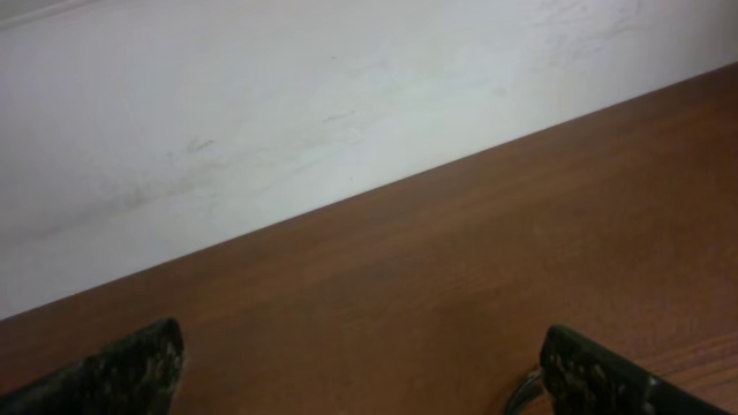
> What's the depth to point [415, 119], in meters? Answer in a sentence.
Point [415, 119] sits 0.578 meters from the camera.
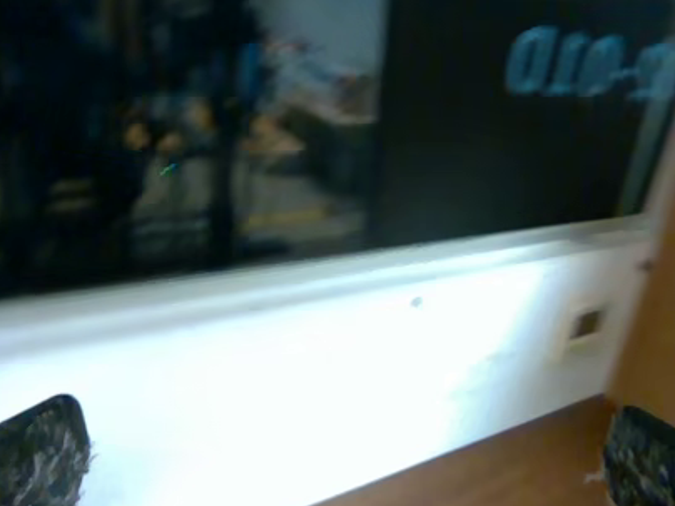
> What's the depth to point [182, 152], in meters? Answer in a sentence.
Point [182, 152] sits 0.581 meters from the camera.
